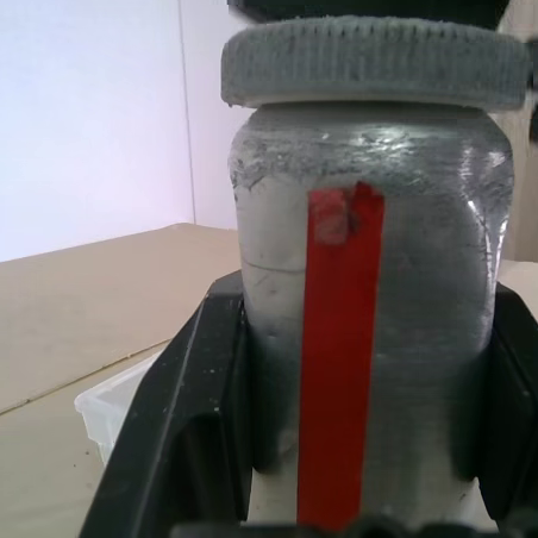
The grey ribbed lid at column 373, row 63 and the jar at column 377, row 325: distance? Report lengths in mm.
33
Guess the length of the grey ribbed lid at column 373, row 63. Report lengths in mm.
42
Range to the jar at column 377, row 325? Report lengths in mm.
62
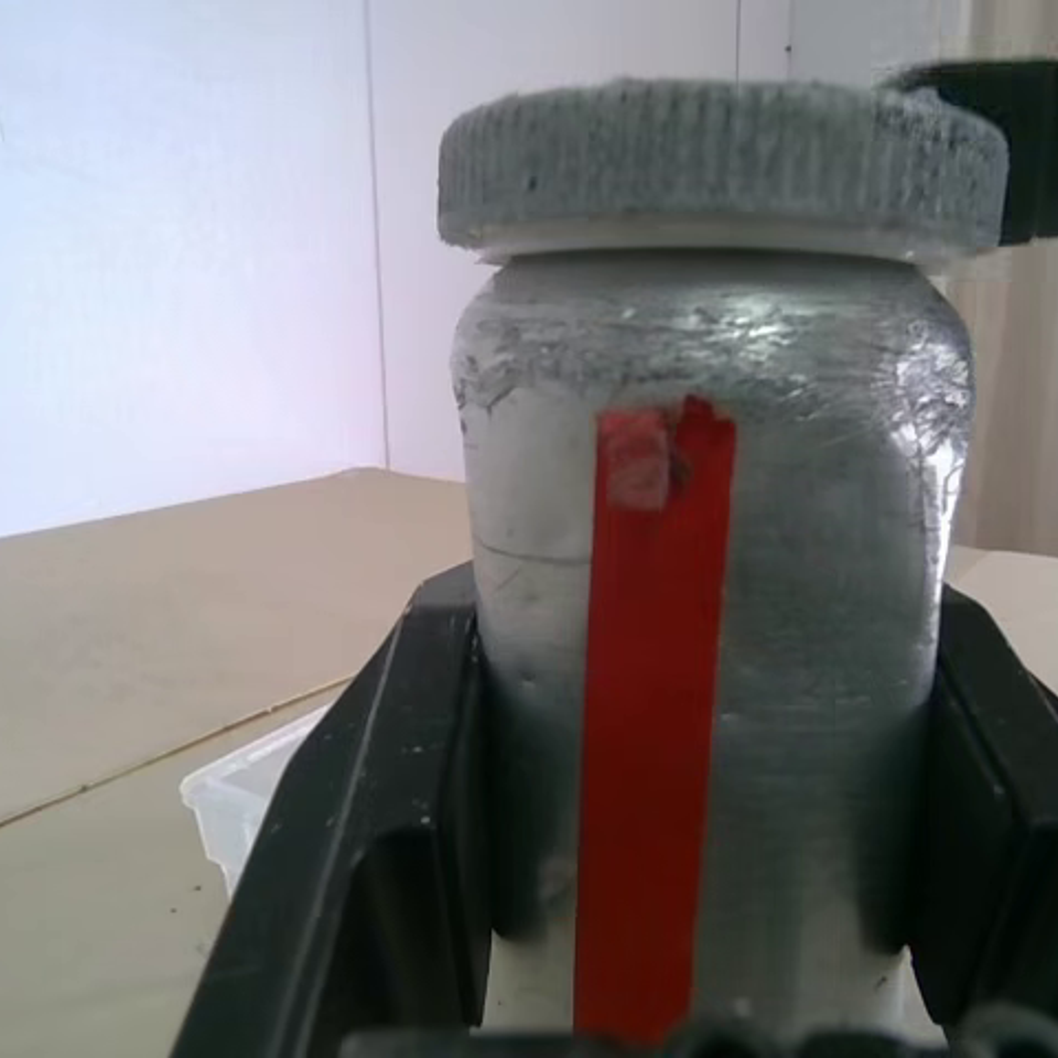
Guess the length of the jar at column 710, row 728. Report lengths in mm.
69
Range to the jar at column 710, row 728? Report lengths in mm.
63
